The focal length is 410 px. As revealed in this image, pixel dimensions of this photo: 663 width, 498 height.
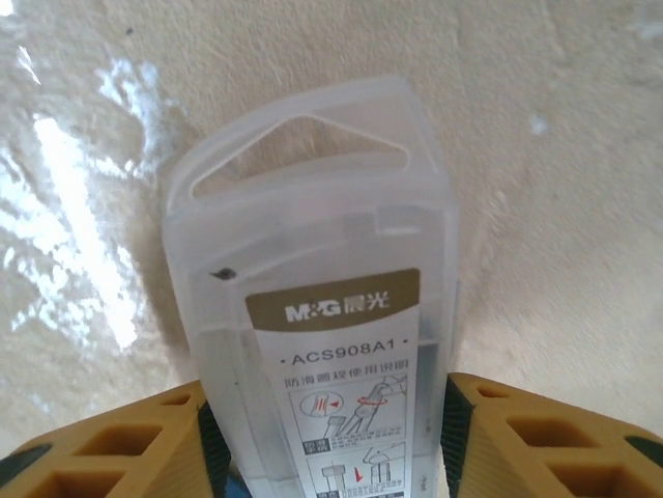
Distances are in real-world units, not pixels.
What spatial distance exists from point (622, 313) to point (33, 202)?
0.142 metres

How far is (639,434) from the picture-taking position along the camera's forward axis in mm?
63

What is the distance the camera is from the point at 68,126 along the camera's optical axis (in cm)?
6.6

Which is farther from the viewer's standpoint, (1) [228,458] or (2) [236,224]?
(1) [228,458]

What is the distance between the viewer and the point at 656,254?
0.101 metres

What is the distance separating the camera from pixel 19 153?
0.066m

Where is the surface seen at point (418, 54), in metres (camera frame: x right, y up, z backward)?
(0.015, 0.033, -0.068)

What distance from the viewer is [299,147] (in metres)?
0.070

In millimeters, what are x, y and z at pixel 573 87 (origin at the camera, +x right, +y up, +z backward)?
(46, 30, -75)

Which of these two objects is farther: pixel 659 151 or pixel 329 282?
pixel 659 151

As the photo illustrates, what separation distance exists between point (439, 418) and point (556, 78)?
0.069 meters

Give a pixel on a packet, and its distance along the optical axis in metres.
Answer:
(321, 311), 0.064 metres

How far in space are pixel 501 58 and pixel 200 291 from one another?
0.211 ft

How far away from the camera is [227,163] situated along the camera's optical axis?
0.229 ft

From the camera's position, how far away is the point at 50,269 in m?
0.078

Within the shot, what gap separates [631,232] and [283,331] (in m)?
0.088

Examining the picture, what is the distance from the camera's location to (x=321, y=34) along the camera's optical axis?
0.064 meters
